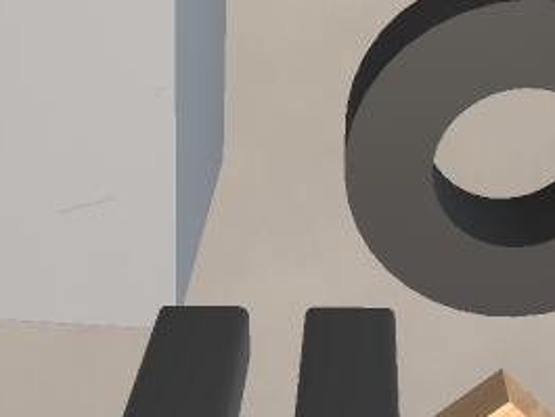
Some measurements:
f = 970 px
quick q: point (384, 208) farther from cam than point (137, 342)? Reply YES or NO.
NO

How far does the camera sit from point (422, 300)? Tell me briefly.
Around 20.8 cm.

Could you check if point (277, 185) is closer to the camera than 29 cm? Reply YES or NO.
YES

